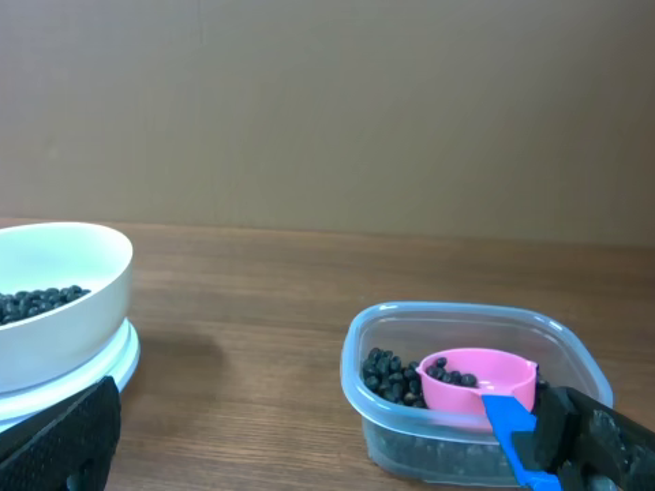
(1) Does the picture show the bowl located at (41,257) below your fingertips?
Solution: No.
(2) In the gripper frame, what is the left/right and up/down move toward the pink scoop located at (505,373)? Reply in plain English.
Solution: Aligning the claw with the pink scoop located at (505,373) in gripper coordinates takes 4.7 inches to the right and 5.5 inches down.
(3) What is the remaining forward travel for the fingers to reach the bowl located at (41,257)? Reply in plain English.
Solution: The bowl located at (41,257) lies ahead of the gripper tips, along the gripper axis, by 10.8 inches.
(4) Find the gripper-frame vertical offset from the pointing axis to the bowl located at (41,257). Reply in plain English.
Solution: The up/down move of the end effector in its own frame that lines it up with the bowl located at (41,257) is 3.9 inches down.
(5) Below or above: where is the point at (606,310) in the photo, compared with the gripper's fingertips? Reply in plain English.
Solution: In the photo, the point at (606,310) is above the gripper's fingertips.
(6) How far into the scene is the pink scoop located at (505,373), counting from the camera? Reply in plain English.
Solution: The pink scoop located at (505,373) appears at a camera distance of 12.2 inches.
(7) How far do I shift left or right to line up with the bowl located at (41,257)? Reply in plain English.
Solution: To be in line with the bowl located at (41,257), the fingertips should slide 10.3 inches to the left.
